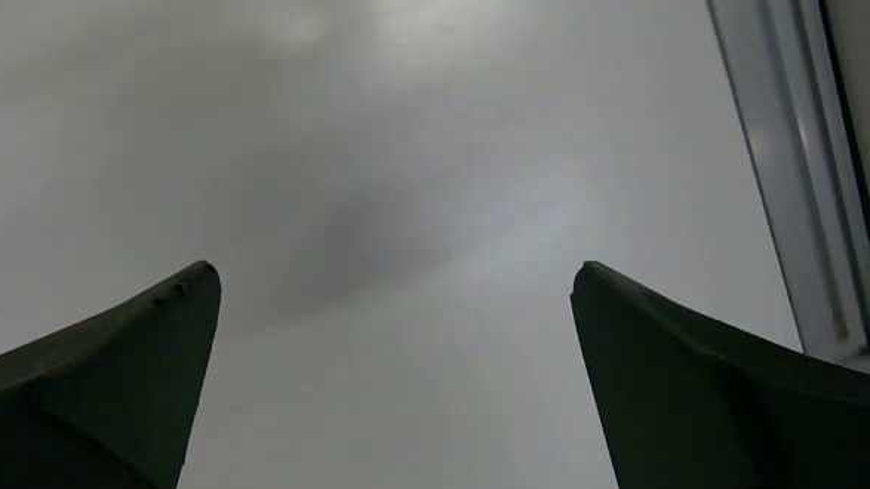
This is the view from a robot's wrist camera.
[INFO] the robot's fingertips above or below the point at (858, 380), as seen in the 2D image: Above
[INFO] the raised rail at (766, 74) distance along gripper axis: 164 millimetres
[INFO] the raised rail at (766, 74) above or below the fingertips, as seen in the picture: Above
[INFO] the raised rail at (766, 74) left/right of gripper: Right
